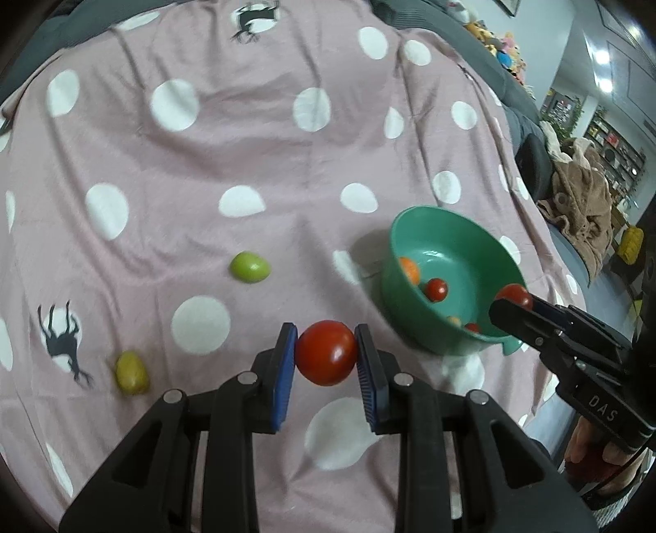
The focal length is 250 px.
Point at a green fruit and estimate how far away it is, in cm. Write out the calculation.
Pixel: (249, 267)
Opposite edges: (234, 257), (265, 278)
Size in pixels = √((265 - 234)² + (278 - 257)²) = 37 px
Physical size ≈ 4.3 cm
Depth = focal length × physical size / size in pixels = 250 × 4.3 / 37 = 29.1 cm
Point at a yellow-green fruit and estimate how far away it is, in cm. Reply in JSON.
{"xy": [131, 372], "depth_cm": 16.2}
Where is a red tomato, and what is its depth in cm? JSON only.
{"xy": [324, 361], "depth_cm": 9.9}
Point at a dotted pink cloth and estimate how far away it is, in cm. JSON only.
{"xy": [246, 135], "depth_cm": 29.5}
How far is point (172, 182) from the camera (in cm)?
27.6
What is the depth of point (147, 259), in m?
0.244
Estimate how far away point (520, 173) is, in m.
0.780
